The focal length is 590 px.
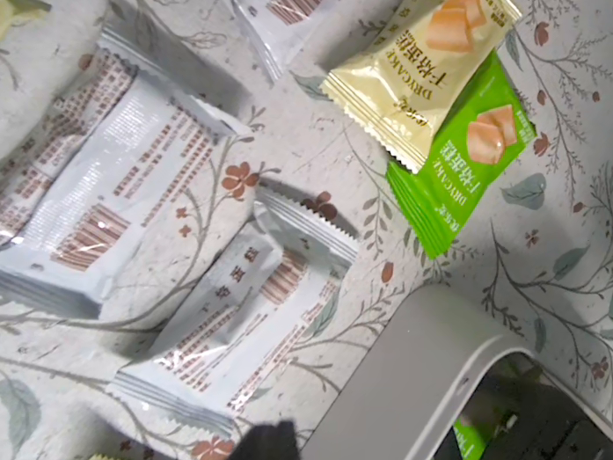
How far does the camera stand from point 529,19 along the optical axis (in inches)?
10.51

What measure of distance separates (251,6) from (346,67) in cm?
4.5

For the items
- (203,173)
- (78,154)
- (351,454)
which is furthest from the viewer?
(351,454)

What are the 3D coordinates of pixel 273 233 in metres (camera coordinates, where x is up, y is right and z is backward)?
(0.000, -0.010, -0.229)

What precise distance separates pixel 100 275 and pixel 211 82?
6.8 cm

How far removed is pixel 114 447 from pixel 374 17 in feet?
0.582

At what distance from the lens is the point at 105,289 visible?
21.8cm

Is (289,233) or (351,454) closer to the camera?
(289,233)

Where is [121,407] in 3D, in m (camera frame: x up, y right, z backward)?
(-0.056, -0.061, -0.247)

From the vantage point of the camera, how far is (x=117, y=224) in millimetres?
205

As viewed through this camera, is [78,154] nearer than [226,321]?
Yes

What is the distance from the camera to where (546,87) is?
0.284m

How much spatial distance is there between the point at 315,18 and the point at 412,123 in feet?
0.193

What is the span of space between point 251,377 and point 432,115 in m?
0.116

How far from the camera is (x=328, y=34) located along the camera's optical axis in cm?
22.9

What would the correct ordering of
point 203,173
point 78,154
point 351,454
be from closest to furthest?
point 78,154 → point 203,173 → point 351,454

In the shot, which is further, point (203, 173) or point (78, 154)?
point (203, 173)

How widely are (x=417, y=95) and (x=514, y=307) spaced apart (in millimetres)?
148

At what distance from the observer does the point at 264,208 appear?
9.07 inches

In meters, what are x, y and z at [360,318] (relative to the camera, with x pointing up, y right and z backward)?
(-0.036, 0.027, -0.280)

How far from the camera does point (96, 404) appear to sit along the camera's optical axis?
242 millimetres

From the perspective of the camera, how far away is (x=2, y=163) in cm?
20.3

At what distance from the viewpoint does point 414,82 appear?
9.04 inches
